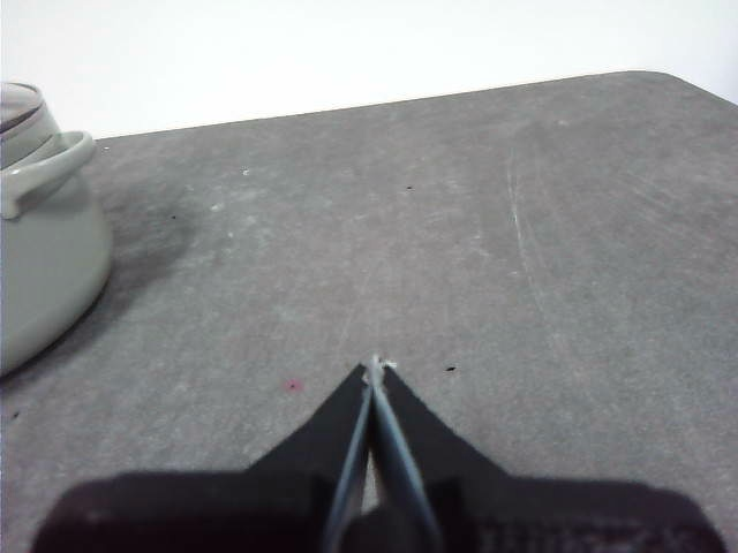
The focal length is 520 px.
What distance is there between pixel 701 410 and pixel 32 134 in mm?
395

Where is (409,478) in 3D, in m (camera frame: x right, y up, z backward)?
(0.005, -0.032, -0.082)

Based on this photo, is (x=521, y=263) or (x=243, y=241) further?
(x=243, y=241)

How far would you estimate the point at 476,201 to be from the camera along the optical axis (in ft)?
1.51

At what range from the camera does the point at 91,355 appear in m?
0.34

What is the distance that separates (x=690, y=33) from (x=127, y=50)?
2.404 feet

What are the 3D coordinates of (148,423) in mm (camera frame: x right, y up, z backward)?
(-125, -81, -284)

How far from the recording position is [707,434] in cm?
24.2

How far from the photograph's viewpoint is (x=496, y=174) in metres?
0.50

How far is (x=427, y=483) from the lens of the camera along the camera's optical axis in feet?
0.24

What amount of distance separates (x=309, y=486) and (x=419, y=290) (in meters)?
0.30

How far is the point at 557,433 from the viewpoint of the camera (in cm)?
25.2

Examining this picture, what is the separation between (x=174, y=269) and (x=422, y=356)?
0.22 m

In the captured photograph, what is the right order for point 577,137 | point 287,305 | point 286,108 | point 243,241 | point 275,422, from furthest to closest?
point 286,108 → point 577,137 → point 243,241 → point 287,305 → point 275,422

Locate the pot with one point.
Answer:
[40,265]

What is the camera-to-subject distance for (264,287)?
0.38 metres

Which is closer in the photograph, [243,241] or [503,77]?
[243,241]

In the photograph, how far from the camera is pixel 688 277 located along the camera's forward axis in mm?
339
